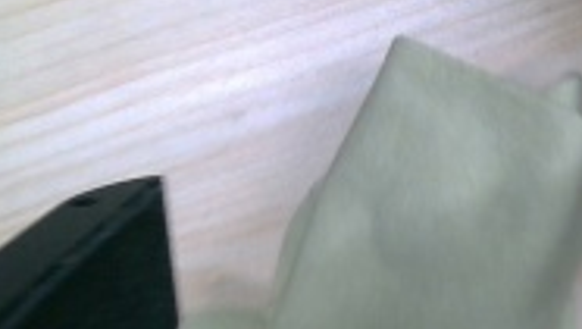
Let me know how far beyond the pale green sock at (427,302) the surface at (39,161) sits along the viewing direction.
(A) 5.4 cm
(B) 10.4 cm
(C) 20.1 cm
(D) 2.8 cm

A

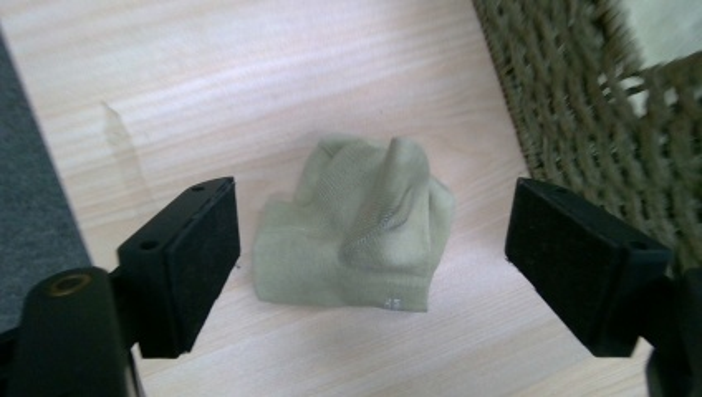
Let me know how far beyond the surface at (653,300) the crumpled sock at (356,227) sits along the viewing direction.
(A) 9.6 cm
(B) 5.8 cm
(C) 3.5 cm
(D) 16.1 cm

A

